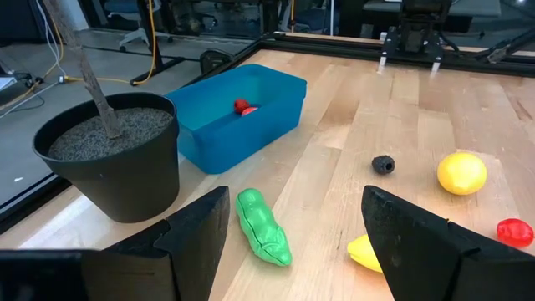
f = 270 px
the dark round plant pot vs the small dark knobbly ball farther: The small dark knobbly ball
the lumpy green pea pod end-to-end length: 7.9 cm
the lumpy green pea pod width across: 2.9 cm
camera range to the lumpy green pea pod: 23.2 cm
